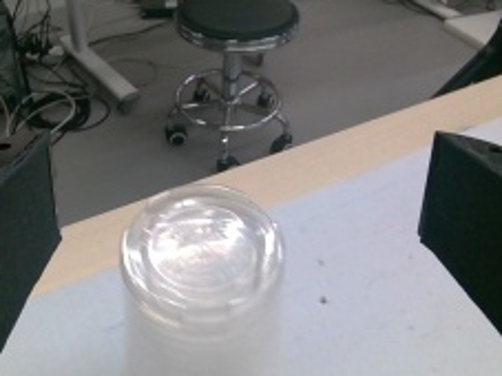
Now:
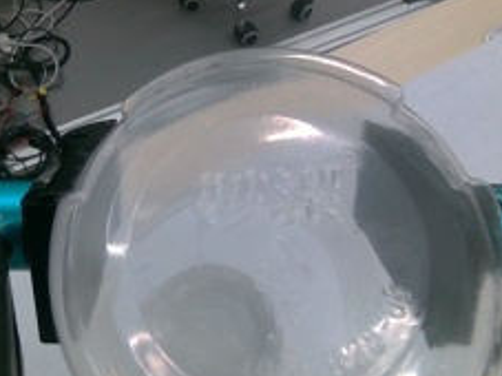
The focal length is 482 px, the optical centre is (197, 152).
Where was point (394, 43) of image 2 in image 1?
[372, 135]
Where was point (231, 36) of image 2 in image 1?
[213, 168]
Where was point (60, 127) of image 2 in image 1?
hidden
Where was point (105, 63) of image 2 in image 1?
[88, 187]
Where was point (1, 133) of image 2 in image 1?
out of view
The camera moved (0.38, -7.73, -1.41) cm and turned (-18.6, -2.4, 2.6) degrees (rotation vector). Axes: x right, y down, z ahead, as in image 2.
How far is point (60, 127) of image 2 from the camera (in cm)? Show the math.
Same point in image 1: hidden, so can't triangulate
Estimated depth: about 123.1 cm
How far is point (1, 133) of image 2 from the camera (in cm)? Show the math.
Same point in image 1: out of view, so can't triangulate
Estimated depth: about 122.0 cm
